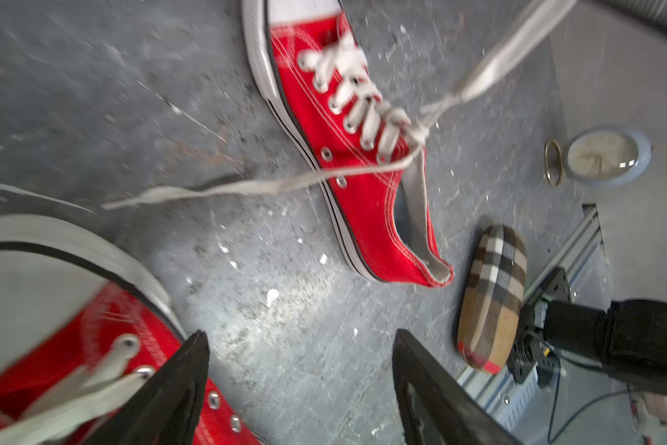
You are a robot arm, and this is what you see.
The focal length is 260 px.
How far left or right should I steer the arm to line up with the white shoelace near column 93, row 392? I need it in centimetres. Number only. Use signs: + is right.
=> -8.5
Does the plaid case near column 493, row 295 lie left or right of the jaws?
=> right
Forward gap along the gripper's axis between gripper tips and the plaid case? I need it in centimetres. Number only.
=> 15.0
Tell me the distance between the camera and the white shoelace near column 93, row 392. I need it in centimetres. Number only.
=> 10.6
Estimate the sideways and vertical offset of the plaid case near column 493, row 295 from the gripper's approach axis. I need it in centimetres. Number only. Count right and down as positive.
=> (21.3, 12.8)
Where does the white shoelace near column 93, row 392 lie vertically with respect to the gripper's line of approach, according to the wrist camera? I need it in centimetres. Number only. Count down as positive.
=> 2.5
